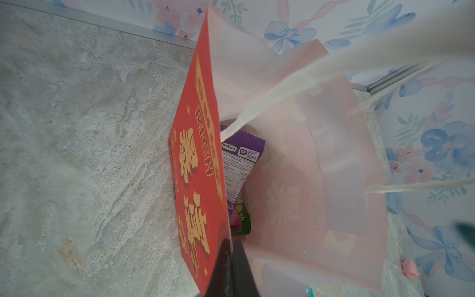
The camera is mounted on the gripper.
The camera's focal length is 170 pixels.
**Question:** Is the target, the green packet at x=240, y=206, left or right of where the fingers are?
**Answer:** Right, judging by the image.

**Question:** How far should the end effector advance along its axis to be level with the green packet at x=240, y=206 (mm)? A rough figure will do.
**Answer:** 174 mm ahead.

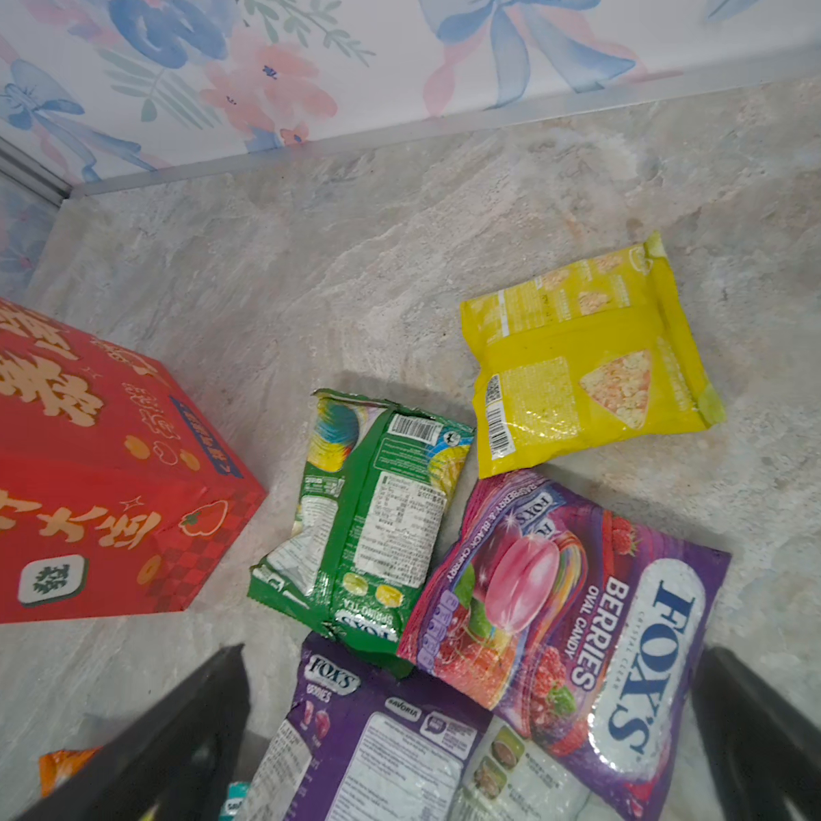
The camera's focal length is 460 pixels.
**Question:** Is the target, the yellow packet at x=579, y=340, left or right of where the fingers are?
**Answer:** Right, judging by the image.

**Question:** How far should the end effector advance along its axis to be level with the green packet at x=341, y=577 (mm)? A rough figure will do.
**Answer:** 159 mm ahead.

